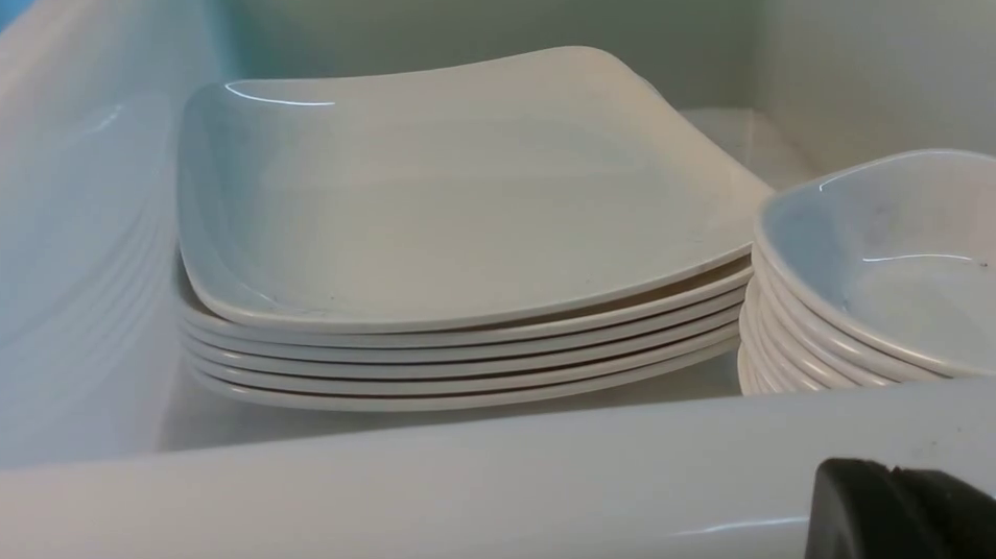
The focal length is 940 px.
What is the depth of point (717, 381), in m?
0.370
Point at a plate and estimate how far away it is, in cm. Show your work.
Pixel: (398, 197)
Edge pixels: (178, 222), (739, 164)
Span in the image = √((739 − 178)² + (222 − 164)²) = 564 px
Actual span ≈ 23.3 cm
Distance from the camera = focal length × actual span / span in the image = 940 × 23.3 / 564 = 38.8 cm
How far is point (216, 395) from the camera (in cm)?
34.5
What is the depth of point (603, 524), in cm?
12.8
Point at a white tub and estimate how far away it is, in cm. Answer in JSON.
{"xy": [853, 38], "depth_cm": 50.0}
